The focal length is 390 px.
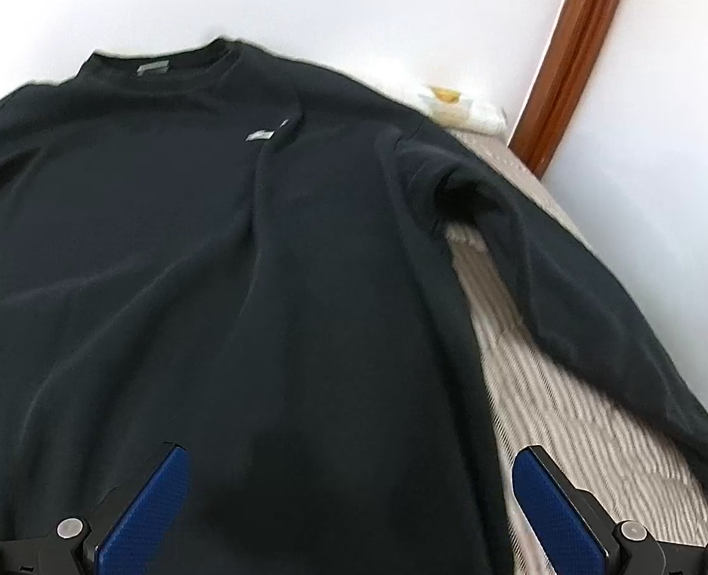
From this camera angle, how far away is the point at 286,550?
0.400 ft

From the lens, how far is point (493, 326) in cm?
22.1

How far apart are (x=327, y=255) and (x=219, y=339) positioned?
8.4 cm

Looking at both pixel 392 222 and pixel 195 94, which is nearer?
pixel 392 222

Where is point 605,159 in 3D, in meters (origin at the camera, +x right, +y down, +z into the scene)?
(0.365, -0.199, 0.454)

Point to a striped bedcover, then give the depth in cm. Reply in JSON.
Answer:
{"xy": [594, 443], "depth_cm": 17.9}

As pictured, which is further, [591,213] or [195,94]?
[591,213]

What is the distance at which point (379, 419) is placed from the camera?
168 millimetres

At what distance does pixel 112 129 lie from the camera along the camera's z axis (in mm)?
298

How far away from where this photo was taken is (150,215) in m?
0.228

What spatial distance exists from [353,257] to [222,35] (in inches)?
14.90

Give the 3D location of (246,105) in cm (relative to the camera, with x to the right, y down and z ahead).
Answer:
(-11.0, -19.4, 36.1)

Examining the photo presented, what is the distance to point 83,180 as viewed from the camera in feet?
0.801

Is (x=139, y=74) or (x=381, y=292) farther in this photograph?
(x=139, y=74)

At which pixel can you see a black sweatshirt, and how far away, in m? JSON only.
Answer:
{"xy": [156, 285], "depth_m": 0.190}

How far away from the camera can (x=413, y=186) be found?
0.956 feet

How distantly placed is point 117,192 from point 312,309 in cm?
17.9

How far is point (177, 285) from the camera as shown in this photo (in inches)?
7.63

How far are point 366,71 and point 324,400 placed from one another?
0.461 meters
